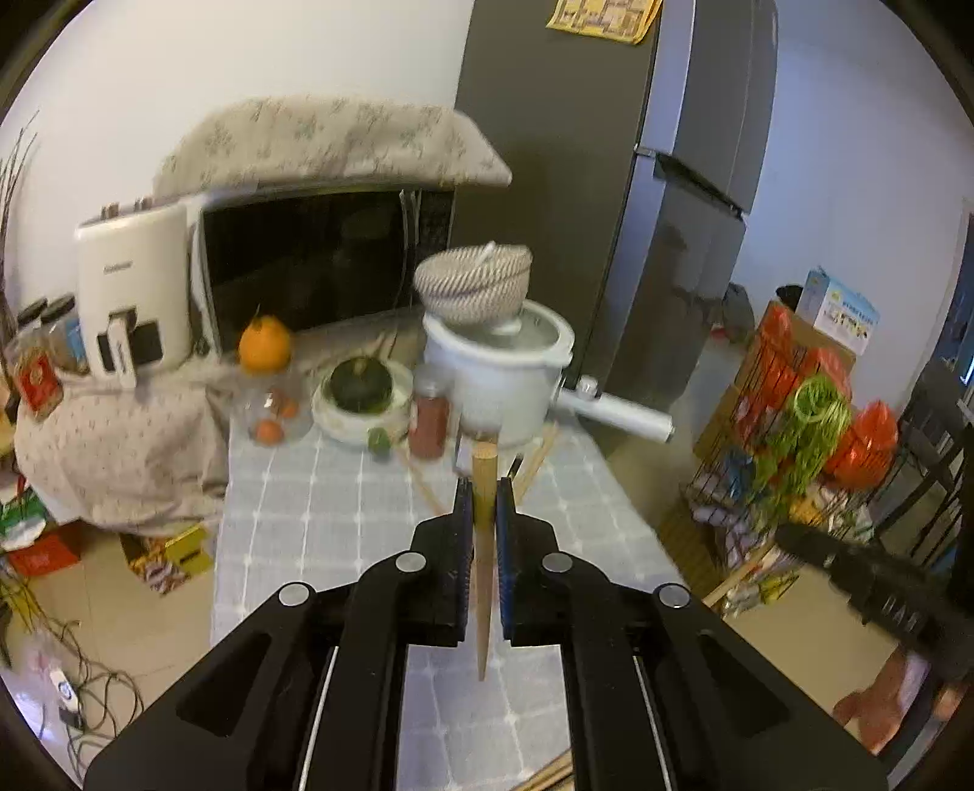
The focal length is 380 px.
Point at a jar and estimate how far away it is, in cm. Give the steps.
Location: (431, 380)
Edges: (410, 410), (449, 413)
Size in the image = sqrt((449 - 410)^2 + (413 - 410)^2) = 39 px
True size ≈ 5.5 cm
Depth = focal length * true size / size in the image = 380 * 5.5 / 39 = 53.6 cm
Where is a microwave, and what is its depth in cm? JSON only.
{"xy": [309, 257], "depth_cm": 51.9}
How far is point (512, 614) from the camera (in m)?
0.07
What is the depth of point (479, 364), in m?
0.51
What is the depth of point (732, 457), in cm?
59.7
